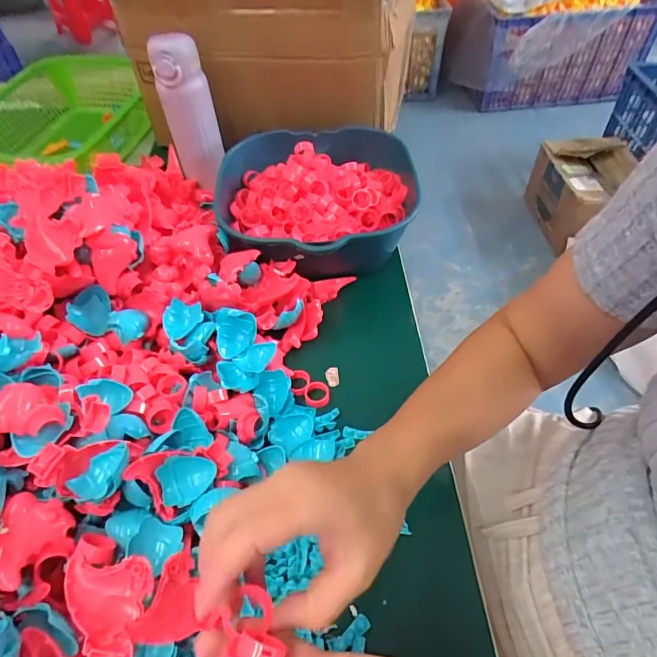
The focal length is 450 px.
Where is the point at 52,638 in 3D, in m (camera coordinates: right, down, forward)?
(-0.178, 0.200, 0.292)

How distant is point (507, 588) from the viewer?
0.39 meters

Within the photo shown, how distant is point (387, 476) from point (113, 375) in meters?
0.28

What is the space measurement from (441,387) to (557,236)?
1.37m

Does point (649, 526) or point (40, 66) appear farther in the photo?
point (40, 66)

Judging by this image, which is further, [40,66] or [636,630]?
[40,66]

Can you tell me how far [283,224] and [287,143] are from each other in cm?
16.3

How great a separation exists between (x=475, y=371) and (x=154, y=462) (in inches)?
10.37

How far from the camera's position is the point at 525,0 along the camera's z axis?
227.0 centimetres

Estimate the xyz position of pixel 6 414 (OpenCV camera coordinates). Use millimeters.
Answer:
(-240, 64, 337)

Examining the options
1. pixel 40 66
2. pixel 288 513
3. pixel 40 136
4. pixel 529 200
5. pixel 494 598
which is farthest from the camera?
pixel 529 200

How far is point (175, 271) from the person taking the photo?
50.1cm

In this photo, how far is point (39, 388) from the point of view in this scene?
0.37 metres

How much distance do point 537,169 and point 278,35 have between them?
1450 millimetres

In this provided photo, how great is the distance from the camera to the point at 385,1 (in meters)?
0.59

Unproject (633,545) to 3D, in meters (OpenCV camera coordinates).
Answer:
(0.203, 0.144, 0.300)

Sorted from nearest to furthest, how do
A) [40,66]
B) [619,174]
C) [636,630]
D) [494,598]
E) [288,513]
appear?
[288,513], [636,630], [494,598], [40,66], [619,174]

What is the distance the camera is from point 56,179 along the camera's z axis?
46.6cm

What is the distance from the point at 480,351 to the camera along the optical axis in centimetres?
38.6

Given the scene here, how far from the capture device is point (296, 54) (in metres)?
0.64

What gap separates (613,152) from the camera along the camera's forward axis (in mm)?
1624

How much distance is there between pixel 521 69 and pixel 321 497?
9.169 ft

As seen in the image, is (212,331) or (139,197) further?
(139,197)
